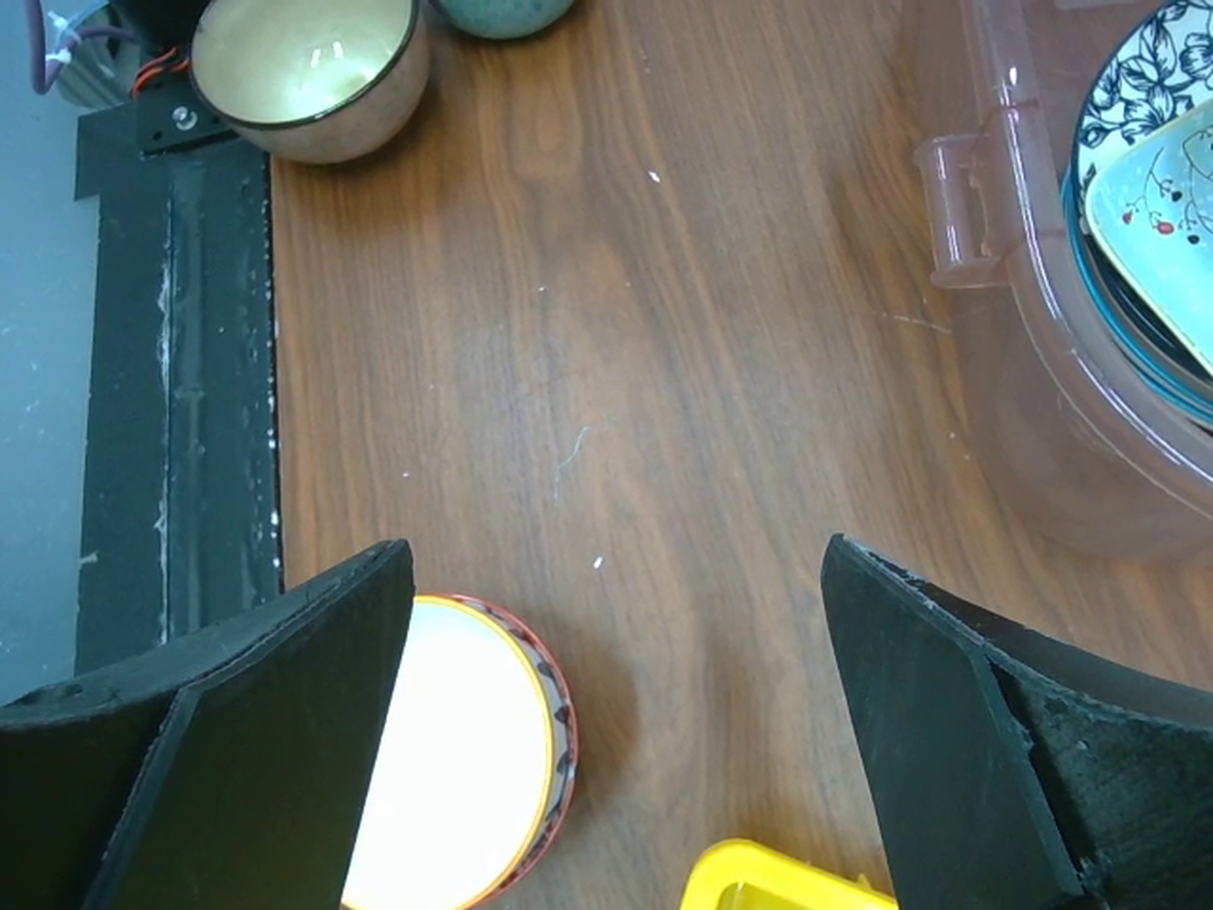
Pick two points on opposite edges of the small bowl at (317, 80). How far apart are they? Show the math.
Actual size ≈ 12.3 cm
Edges: (194, 81), (425, 81)
Size in the image = 425 - 194 = 231 px
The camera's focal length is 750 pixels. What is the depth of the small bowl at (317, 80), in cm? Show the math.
Distance = focal length * actual size / size in the image = 750 * 12.3 / 231 = 39.9 cm
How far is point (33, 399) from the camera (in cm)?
42.4
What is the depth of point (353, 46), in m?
0.436
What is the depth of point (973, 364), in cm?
33.6
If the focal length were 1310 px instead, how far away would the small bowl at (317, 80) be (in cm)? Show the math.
Distance = focal length * actual size / size in the image = 1310 * 12.3 / 231 = 69.8 cm
